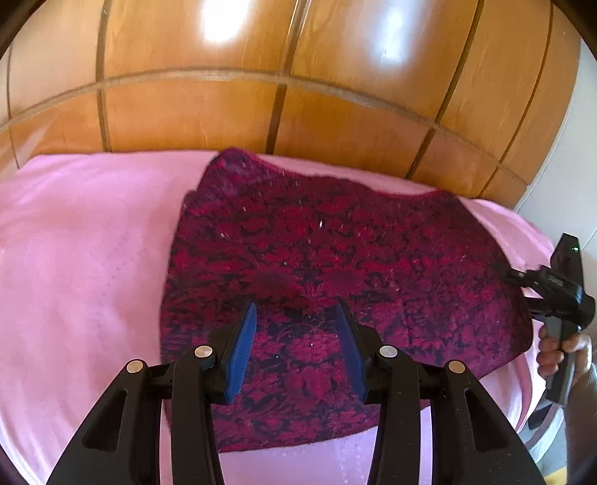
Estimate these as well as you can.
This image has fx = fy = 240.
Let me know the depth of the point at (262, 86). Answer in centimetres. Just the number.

35.8

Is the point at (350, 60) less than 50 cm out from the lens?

Yep

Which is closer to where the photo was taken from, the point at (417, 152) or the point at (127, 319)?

point at (127, 319)

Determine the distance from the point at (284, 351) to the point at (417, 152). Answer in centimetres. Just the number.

56.4

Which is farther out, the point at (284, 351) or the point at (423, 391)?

point at (284, 351)

